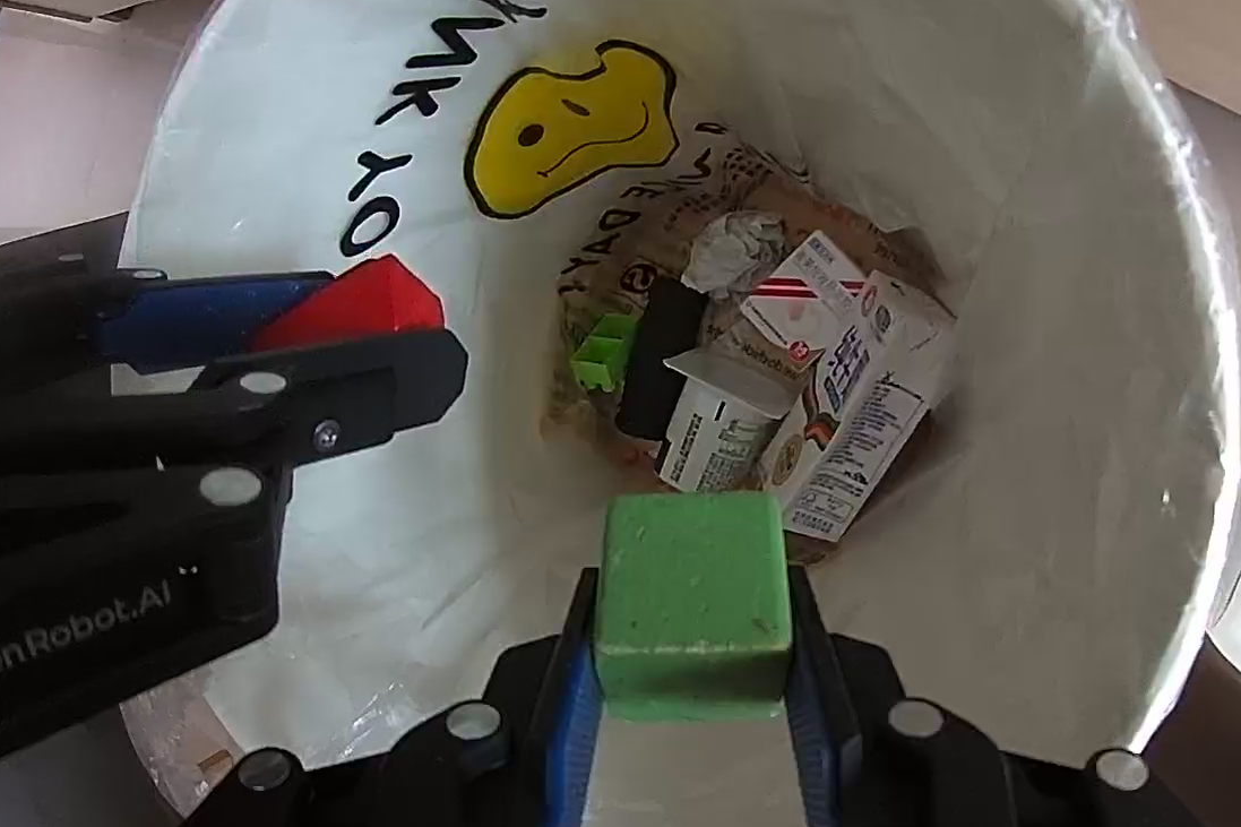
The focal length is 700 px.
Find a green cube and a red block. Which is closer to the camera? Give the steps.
Green cube: pixel (695, 603), depth ≈ 9.8 cm
Red block: pixel (373, 296), depth ≈ 12.1 cm
Comparison: 9.8 < 12.1
Closer: green cube
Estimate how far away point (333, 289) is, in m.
0.124
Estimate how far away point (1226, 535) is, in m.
0.071
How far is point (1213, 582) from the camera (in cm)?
7.2
